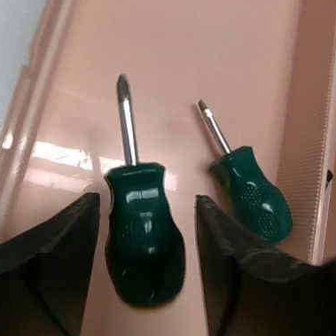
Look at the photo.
### gap between jaw tips and the stubby green screwdriver at pixel (142, 234)? Give it in millimeters.
15 mm

